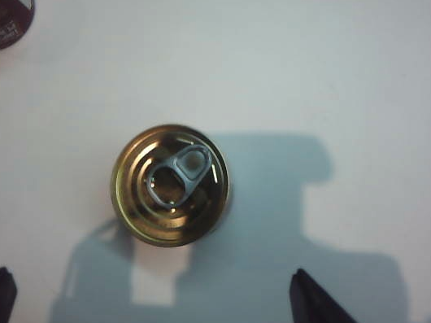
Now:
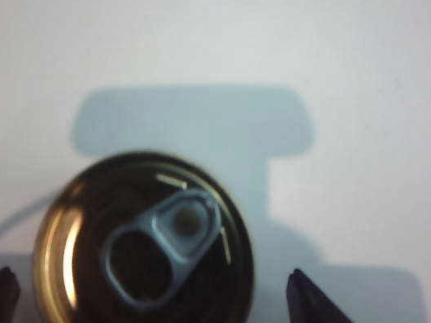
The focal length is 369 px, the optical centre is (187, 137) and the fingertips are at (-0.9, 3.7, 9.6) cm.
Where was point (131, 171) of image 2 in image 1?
[163, 136]
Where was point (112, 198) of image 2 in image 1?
[153, 151]
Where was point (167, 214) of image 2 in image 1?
[182, 158]
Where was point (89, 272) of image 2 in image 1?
[141, 190]
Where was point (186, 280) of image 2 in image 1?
[192, 192]
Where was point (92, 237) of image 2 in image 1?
[143, 174]
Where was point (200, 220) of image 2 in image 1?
[200, 161]
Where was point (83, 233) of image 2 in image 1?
[138, 171]
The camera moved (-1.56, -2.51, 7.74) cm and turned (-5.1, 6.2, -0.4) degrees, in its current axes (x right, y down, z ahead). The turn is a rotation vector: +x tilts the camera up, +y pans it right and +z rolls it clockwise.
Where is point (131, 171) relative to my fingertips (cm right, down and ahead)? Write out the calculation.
Same point in image 1: (163, 136)
Lens distortion: small
Corrected for the turn = (163, 136) rotated by (5.1, -6.2, 0.4) degrees = (122, 102)
Shift in y = 102 - 171 = -69 px
Pixels from centre = 102 - 137 = -35 px
Depth = (focal length * move down - pixels from centre * move ahead) / shift = (369 * (-2.51) - (-35) * 7.74) / (-69) = (-926.19 - (-270.9)) / (-69) = -655.29 / (-69) = 9.5 cm
Right of the camera = (x - centre x) * depth / focal length = (131 - 187) * 9.5 / 369 = -1.4 cm
Down from the camera = (y - centre y) * depth / focal length = (171 - 137) * 9.5 / 369 = 0.9 cm
Offset = (right, down, depth) - fingertips = (-1.4, 0.9, 9.5) - (-0.9, 3.7, 9.6) = (-0.5, -2.8, -0.1) cm
Between the fingers? no
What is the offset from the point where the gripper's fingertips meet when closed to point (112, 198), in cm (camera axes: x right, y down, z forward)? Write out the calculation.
Same point in image 1: (153, 151)
Lens distortion: small
Corrected for the turn = (153, 151) rotated by (5.1, -6.2, 0.4) degrees = (112, 118)
Shift in y = 118 - 198 = -80 px
Pixels from centre = 118 - 137 = -19 px
Depth = (focal length * move down - pixels from centre * move ahead) / shift = (369 * (-2.51) - (-19) * 7.74) / (-80) = (-926.19 - (-147.06)) / (-80) = -779.13 / (-80) = 9.7 cm
Right of the camera = (x - centre x) * depth / focal length = (112 - 187) * 9.7 / 369 = -2.0 cm
Down from the camera = (y - centre y) * depth / focal length = (198 - 137) * 9.7 / 369 = 1.6 cm
Offset = (right, down, depth) - fingertips = (-2.0, 1.6, 9.7) - (-0.9, 3.7, 9.6) = (-1.1, -2.1, 0.1) cm
Between the fingers? maybe
